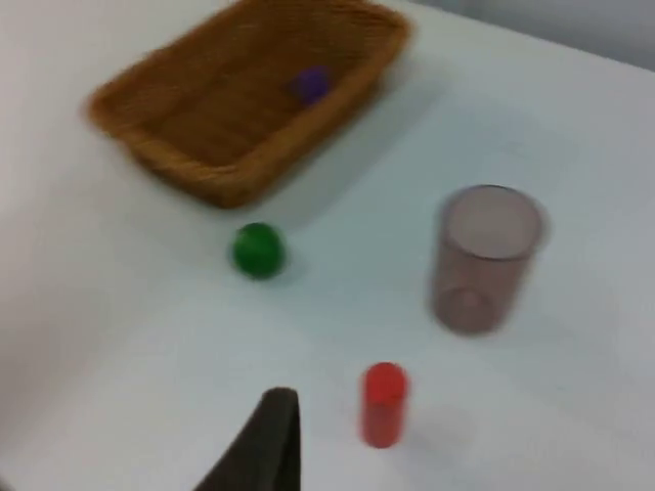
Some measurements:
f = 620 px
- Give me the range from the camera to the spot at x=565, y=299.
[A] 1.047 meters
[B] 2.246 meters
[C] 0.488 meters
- C
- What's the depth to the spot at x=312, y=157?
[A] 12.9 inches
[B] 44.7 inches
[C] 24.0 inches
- C
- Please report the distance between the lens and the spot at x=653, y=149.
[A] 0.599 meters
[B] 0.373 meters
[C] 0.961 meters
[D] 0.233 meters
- A
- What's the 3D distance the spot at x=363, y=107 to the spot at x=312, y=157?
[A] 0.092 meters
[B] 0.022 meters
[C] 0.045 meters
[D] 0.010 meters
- A
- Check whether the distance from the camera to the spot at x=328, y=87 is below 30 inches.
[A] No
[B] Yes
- B
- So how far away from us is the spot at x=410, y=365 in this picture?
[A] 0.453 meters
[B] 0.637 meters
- A
